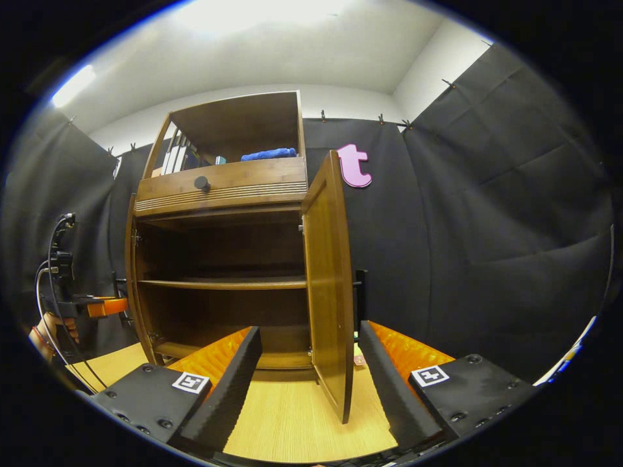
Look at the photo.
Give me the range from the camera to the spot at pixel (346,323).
9.0 in or so.
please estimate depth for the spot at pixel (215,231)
Its depth is about 34.7 in.
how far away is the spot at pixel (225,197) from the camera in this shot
21.0 in.
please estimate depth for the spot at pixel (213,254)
34.1 in, roughly.
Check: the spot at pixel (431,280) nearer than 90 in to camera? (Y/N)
Y
